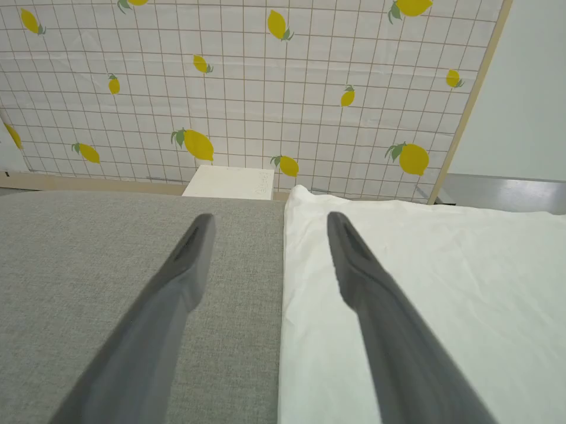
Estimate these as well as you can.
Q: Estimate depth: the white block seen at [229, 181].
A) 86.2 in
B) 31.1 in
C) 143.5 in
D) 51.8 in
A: B
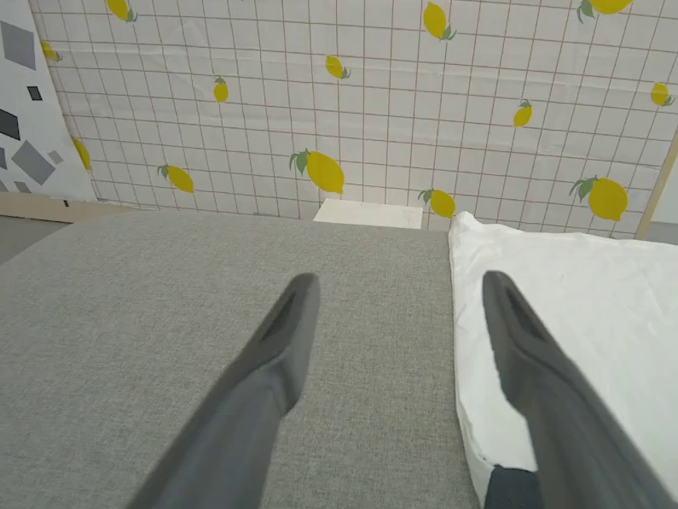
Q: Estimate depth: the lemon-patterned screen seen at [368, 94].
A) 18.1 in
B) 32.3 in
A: B
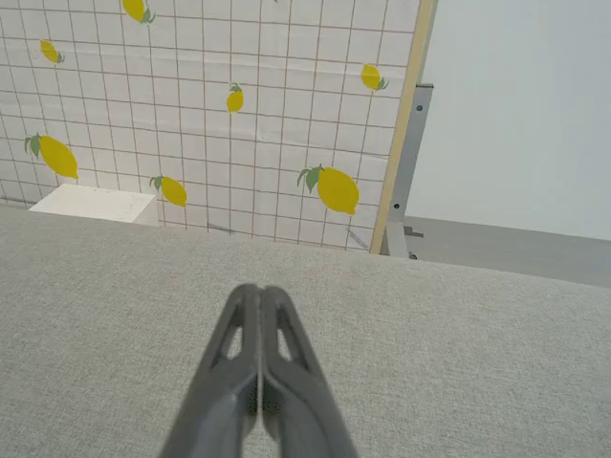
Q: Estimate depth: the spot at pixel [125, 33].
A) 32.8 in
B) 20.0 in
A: A
